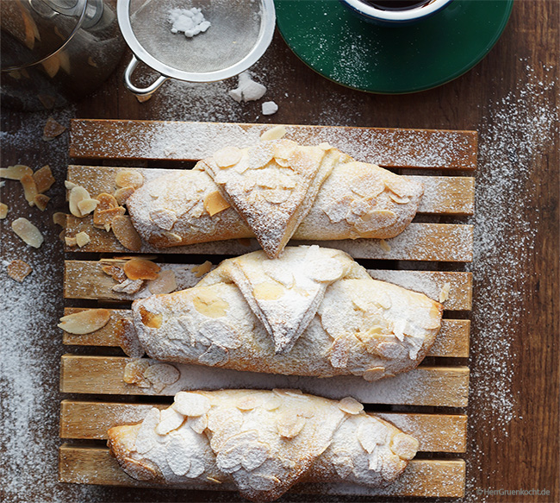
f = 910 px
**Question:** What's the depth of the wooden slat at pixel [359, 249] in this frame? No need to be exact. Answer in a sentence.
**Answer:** The photo places the wooden slat at pixel [359, 249] at a depth of 454 mm.

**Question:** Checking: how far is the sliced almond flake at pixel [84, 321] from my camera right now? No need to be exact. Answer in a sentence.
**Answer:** From the viewpoint of this photo, the sliced almond flake at pixel [84, 321] is 457 mm away.

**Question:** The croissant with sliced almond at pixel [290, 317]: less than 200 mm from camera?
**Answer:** no

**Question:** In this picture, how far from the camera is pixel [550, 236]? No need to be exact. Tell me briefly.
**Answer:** The distance between the lens and pixel [550, 236] is 474 mm.

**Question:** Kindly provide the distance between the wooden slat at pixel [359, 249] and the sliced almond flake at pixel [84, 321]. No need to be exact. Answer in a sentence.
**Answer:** The distance from the wooden slat at pixel [359, 249] to the sliced almond flake at pixel [84, 321] is 142 mm.

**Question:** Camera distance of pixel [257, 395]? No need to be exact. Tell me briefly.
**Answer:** Pixel [257, 395] is at a depth of 443 mm.

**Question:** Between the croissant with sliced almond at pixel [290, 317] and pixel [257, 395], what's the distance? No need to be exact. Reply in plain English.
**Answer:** Straight-line distance, the croissant with sliced almond at pixel [290, 317] to pixel [257, 395]: 50 mm.

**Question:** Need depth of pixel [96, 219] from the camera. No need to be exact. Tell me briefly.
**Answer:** From the lens, pixel [96, 219] is about 454 mm away.

